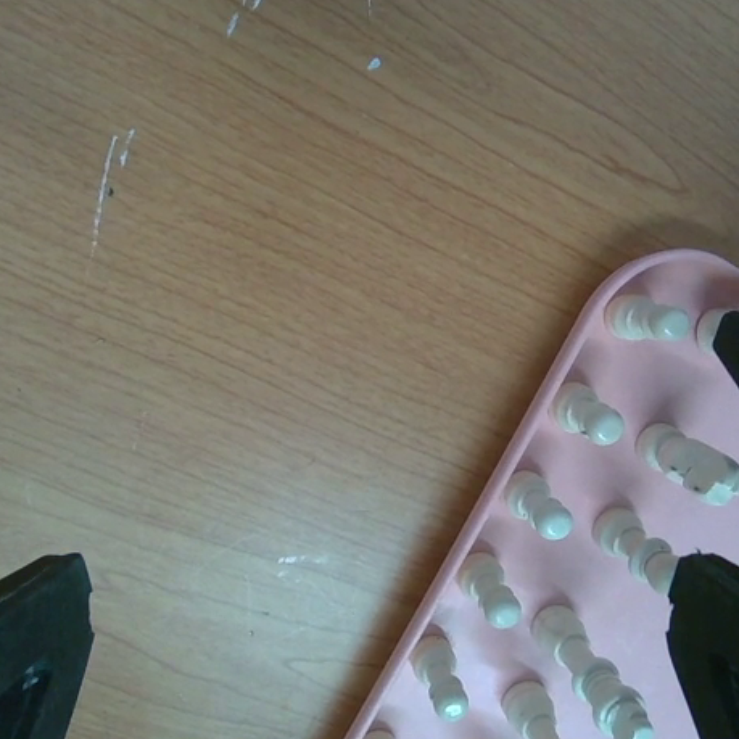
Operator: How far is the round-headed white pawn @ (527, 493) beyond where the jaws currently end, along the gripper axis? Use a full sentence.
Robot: The along-axis distance from the fingertips to the round-headed white pawn @ (527, 493) works out to 3.9 in.
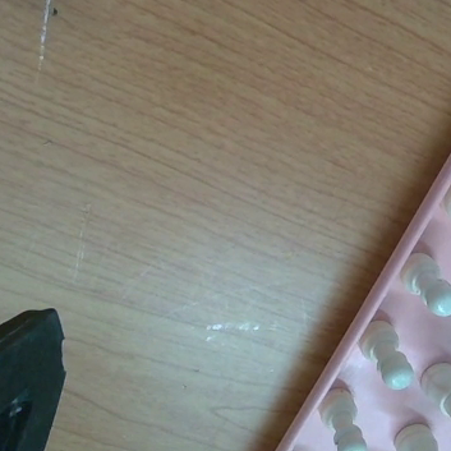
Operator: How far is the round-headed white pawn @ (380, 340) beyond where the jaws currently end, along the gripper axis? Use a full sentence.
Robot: The along-axis distance from the fingertips to the round-headed white pawn @ (380, 340) works out to 3.0 in.
